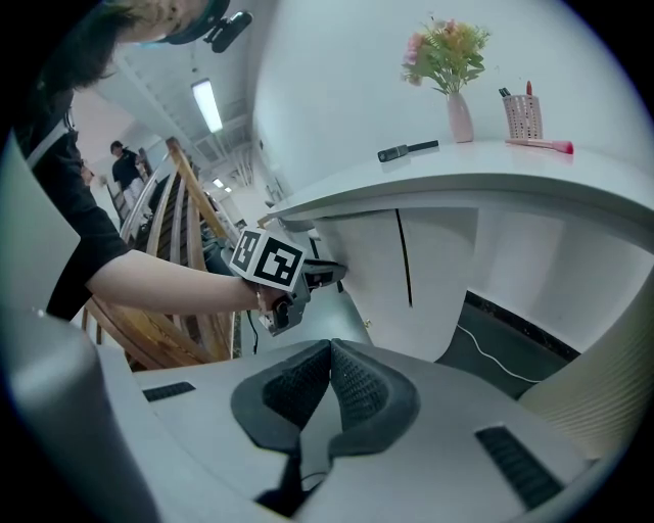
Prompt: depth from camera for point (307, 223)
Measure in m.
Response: In camera coordinates, point (307, 223) has a depth of 0.91 m.

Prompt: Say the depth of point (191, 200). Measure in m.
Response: The depth at point (191, 200) is 1.68 m.

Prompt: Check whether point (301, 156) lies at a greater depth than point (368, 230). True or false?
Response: True.

